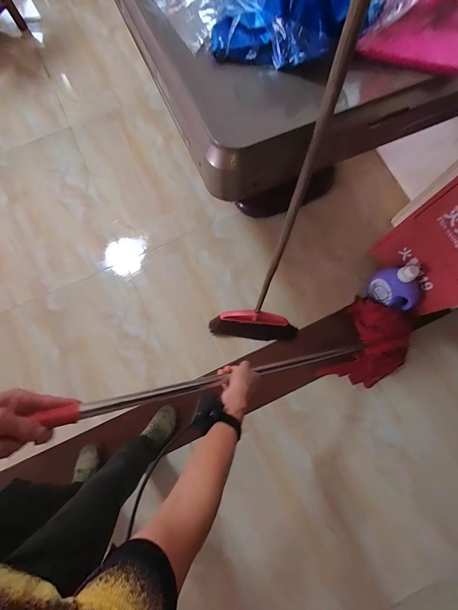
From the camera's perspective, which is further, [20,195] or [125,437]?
[20,195]

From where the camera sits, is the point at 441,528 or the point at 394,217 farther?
the point at 394,217

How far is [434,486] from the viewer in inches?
42.65

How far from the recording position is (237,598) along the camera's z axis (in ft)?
3.562

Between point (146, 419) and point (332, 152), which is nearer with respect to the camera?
point (332, 152)

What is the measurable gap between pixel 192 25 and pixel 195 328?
0.923 metres

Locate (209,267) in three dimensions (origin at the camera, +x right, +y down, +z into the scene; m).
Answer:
(-0.086, -0.172, 1.256)

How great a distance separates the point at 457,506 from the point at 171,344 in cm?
125.1

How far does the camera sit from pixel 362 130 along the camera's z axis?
0.572 meters

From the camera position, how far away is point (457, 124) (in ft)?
3.526

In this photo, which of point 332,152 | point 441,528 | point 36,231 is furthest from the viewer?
point 36,231

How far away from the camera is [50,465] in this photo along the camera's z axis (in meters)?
1.043

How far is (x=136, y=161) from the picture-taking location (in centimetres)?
130.3

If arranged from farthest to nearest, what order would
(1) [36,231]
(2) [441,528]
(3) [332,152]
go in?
1. (1) [36,231]
2. (2) [441,528]
3. (3) [332,152]

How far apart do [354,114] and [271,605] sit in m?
1.608

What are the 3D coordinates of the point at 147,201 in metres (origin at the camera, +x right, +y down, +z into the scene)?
(-0.383, -0.487, 1.297)

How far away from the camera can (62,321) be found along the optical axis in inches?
47.01

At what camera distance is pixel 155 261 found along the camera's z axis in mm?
1277

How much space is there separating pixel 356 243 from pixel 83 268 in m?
1.343

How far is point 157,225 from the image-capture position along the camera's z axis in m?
1.299

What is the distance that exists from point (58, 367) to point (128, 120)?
1.189 meters

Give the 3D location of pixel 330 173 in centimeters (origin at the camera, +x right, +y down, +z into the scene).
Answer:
(50.0, -64.7, 136.0)

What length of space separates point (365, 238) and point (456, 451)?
3.290ft
